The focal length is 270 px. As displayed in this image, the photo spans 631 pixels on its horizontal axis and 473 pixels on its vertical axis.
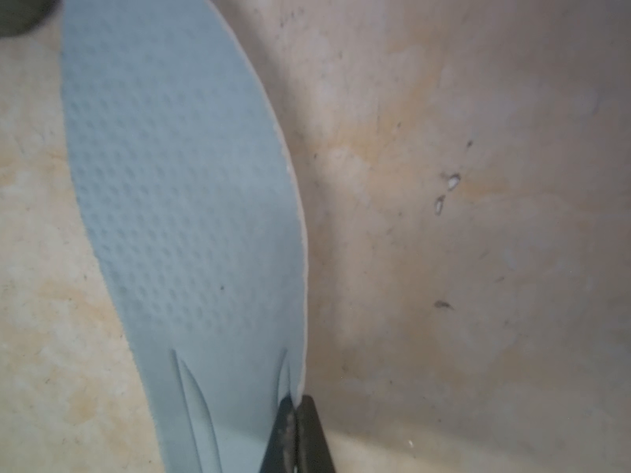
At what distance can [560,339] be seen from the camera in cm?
8.0

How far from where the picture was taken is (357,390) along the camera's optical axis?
0.090 m

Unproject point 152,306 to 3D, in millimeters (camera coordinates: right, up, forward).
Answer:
(-58, -23, 90)

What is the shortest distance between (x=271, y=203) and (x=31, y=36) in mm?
95

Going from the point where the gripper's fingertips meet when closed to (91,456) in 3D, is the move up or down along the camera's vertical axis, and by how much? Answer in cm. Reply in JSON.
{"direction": "down", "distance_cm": 4.2}

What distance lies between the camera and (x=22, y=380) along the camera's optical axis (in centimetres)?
11.1

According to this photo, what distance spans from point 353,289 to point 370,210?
0.024m

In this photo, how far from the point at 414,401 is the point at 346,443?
2.9 centimetres

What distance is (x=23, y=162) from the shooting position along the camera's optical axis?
92 mm

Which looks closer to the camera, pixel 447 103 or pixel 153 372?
pixel 447 103

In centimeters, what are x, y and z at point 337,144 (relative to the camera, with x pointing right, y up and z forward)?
(0.6, 2.4, 7.8)

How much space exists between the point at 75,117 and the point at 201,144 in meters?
0.044

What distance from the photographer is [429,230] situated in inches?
3.12

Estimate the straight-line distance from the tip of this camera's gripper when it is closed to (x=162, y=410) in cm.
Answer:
5.8

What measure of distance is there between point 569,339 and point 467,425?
0.039 metres

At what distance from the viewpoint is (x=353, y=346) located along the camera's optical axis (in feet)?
0.287

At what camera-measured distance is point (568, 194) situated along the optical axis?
74mm

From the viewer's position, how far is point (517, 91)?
0.235 ft

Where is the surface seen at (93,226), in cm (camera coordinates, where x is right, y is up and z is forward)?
(-7.8, 0.3, 8.8)

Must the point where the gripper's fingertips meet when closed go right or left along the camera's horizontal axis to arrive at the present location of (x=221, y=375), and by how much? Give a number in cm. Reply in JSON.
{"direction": "left", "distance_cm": 2.8}

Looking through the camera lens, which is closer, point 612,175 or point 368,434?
point 612,175

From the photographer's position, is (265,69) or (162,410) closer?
(265,69)

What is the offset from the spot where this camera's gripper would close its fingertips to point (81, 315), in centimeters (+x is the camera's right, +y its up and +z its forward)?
(-8.9, 2.5, 0.8)

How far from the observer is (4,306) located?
0.105 m

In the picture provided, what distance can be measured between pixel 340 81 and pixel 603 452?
5.14 inches
